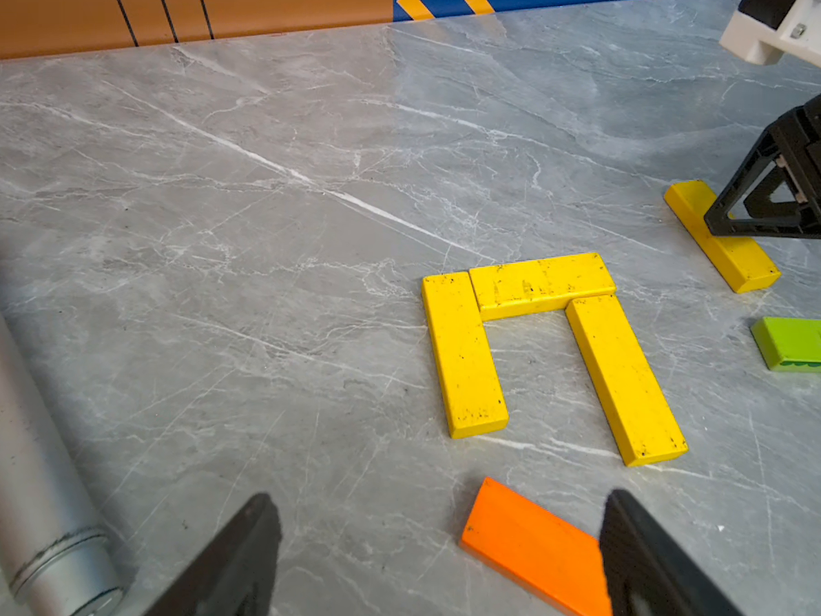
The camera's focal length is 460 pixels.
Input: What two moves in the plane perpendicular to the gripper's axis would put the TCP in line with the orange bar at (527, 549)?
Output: 3.6 centimeters right, 11.1 centimeters down
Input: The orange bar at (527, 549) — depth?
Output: about 20.2 centimeters
